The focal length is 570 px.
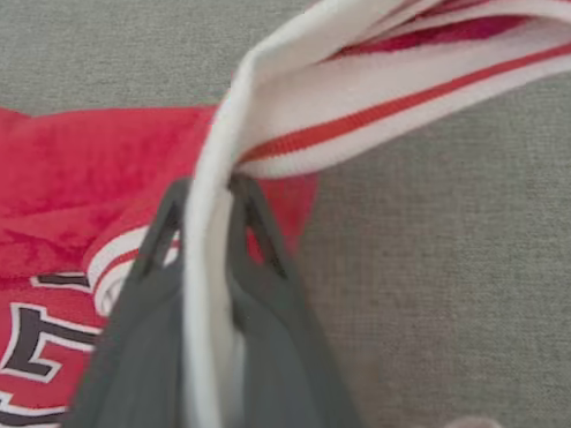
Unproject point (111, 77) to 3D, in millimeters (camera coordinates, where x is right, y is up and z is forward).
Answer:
(-74, 58, 232)

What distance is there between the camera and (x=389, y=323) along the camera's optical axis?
0.587ft

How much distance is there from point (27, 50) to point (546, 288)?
0.754ft

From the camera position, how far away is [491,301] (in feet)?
0.591

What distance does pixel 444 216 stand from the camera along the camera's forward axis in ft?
0.634

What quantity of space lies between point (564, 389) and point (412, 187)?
0.244ft

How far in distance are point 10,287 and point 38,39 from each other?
12.6 cm

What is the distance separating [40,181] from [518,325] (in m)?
0.165

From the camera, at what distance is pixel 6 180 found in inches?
7.85

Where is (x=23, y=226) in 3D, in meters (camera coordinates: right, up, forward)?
(-0.091, -0.004, 0.188)

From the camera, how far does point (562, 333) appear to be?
175mm

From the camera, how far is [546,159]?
0.200 metres

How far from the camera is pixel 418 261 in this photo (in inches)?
7.36

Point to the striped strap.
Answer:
(473, 30)

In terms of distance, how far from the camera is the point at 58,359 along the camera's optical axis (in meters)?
0.170

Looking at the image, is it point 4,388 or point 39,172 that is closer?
point 4,388
